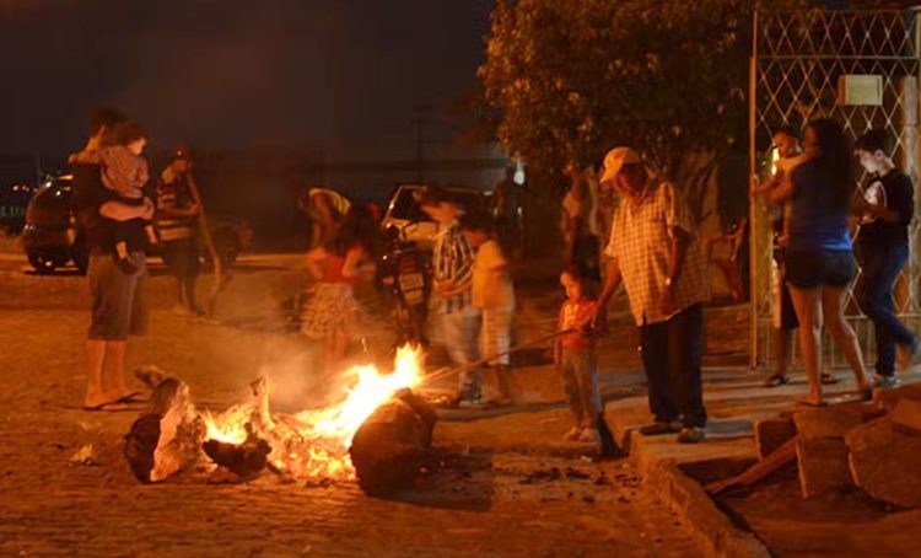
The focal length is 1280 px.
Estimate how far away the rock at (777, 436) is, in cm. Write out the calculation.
Edge pixels: (753, 432), (797, 432)
Actual size ≈ 26.0 cm
Size in the image = 797 − 753 = 44 px
Depth = focal length × actual size / size in the image = 1280 × 26.0 / 44 = 756.4 cm
